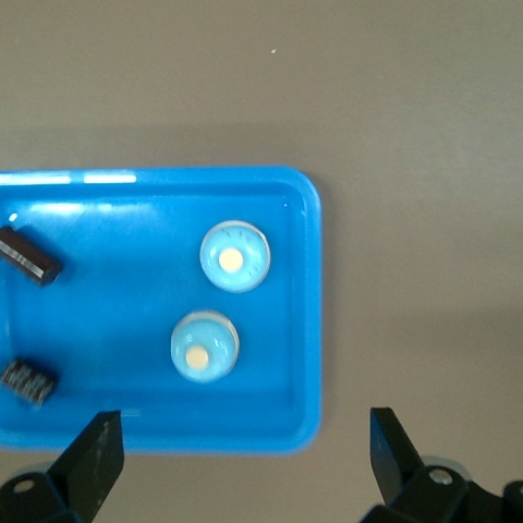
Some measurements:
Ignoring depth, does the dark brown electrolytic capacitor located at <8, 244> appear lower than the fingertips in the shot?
no
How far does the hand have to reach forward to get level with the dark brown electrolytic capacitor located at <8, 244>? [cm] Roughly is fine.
23 centimeters
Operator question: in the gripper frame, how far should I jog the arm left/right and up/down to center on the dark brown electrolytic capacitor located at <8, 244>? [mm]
left 231 millimeters / up 51 millimeters
